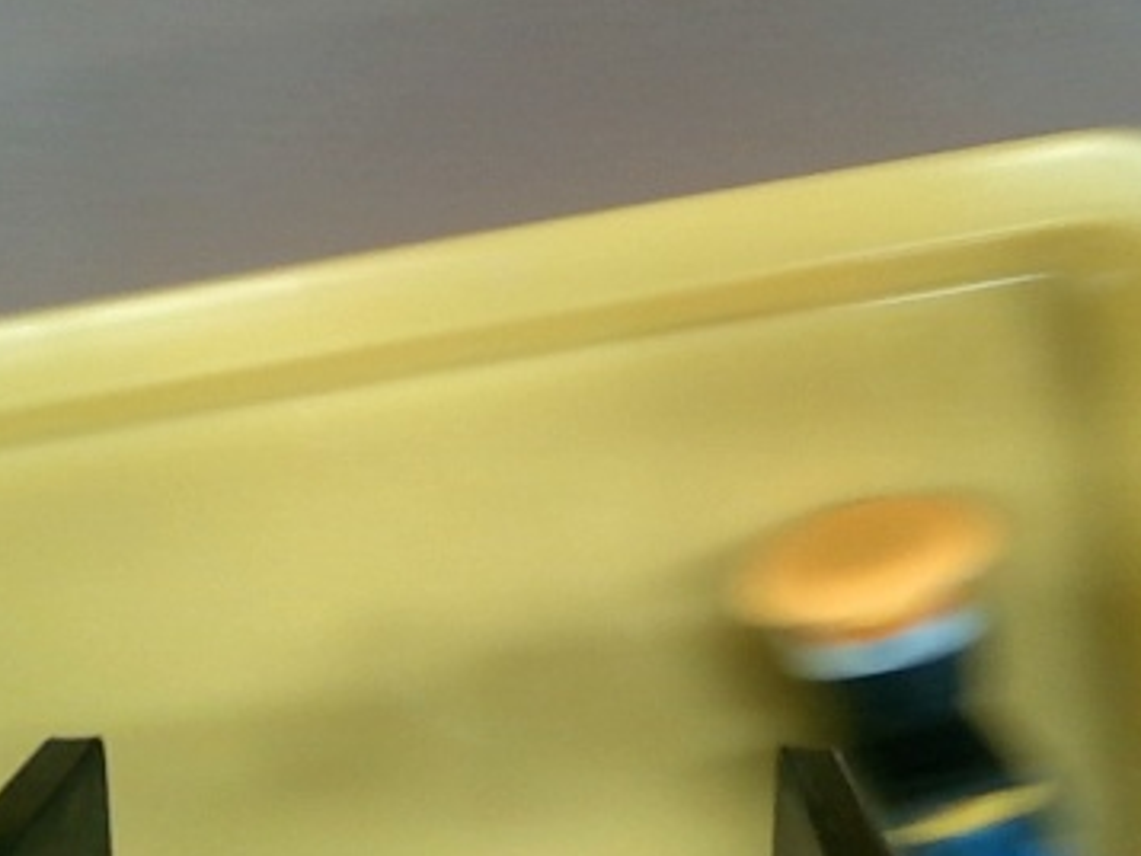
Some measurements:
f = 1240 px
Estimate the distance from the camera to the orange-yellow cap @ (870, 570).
About 201 millimeters from the camera.
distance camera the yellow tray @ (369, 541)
About 225 millimeters.
